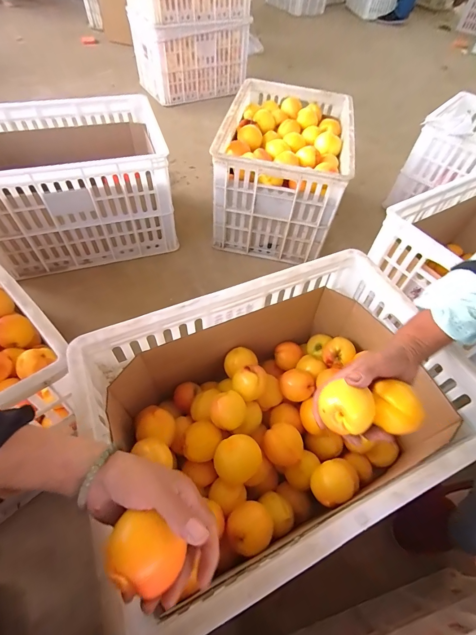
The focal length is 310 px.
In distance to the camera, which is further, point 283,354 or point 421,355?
point 283,354

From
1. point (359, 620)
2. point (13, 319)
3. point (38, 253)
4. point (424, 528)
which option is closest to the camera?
point (359, 620)

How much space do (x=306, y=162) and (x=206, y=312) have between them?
21.88 inches

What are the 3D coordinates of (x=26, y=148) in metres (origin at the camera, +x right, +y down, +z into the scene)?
(-0.611, -0.488, 0.894)

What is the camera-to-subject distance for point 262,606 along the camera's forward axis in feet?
1.734

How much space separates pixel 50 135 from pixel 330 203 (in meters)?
0.813

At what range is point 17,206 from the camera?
71.9cm

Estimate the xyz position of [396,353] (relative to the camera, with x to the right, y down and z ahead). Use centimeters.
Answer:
(18.9, 4.3, 36.8)

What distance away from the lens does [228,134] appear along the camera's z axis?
824 millimetres

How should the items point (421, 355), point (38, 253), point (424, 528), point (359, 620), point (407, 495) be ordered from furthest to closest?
point (38, 253) > point (424, 528) > point (359, 620) > point (421, 355) > point (407, 495)

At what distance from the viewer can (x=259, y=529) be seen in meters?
0.427

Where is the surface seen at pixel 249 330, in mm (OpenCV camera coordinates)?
(21, 24, 583)

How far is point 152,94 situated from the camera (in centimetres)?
148.8

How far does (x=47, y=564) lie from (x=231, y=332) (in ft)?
1.649

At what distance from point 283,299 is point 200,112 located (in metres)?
1.385

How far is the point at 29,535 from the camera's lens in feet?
1.764

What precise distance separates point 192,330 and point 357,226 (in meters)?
0.984

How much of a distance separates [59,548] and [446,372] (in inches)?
27.58

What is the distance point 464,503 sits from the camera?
52.4 cm

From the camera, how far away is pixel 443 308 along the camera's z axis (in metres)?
0.382

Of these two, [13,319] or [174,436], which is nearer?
[174,436]

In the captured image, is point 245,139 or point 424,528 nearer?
point 424,528

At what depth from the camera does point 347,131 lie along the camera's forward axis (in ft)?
2.826
